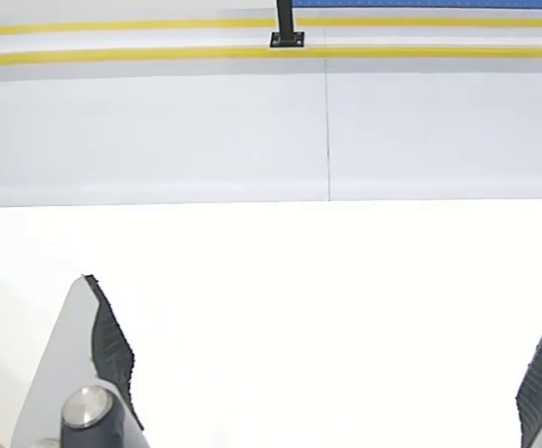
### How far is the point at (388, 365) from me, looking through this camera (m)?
0.261 m

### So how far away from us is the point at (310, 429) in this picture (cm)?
24.3 cm

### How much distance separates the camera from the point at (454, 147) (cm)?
137.0 cm

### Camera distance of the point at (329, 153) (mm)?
1395 mm

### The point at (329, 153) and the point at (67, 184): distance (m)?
0.718 m

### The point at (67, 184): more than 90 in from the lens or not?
no

